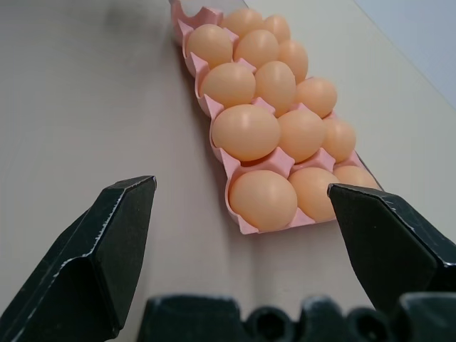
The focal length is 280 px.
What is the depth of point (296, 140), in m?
0.209
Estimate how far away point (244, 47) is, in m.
0.253
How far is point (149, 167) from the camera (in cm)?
19.4
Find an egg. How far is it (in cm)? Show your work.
Location: (263, 197)
Endpoints: (236, 180), (292, 218)
Size in pixels = sqrt((292 - 236)**2 + (218 - 180)**2) = 68 px
Actual size ~ 4.2 cm
Distance = focal length * actual size / size in pixels = 280 * 4.2 / 68 = 17.3 cm
